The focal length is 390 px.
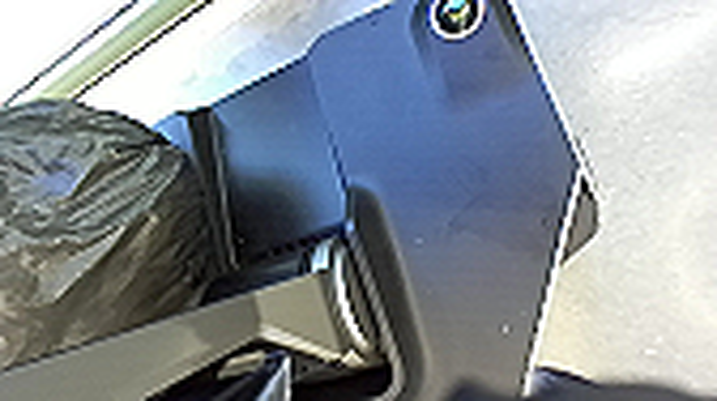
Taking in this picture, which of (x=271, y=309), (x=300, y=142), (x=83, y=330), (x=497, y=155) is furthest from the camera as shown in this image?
(x=300, y=142)

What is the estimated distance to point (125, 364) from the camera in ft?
0.596

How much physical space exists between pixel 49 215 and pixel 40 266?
1.71 inches

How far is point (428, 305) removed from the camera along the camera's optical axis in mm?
376

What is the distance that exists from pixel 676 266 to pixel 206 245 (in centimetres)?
66.9

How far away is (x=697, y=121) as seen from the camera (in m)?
0.568

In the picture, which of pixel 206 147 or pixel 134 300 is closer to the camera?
pixel 134 300

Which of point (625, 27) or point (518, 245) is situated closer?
point (518, 245)

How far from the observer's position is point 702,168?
56.9 centimetres

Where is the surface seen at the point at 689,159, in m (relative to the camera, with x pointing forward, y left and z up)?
(0.573, -0.495, 0.061)

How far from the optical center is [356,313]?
328 mm

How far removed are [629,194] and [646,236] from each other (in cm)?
7.0

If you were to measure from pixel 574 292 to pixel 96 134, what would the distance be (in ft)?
2.240

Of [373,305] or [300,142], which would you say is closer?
[373,305]

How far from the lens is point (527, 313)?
346 mm

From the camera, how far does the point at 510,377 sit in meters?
0.343

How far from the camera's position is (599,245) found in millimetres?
608

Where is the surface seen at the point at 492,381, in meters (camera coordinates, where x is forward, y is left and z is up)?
(0.346, -0.122, -0.163)

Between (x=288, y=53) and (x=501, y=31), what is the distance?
1.516 ft

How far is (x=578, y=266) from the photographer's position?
0.618 meters

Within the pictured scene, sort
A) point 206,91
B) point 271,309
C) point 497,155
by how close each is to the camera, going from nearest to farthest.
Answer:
point 271,309 < point 497,155 < point 206,91

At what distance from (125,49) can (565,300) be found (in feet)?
3.308

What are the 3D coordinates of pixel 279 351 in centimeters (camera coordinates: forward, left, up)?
(28.7, 5.8, -11.3)
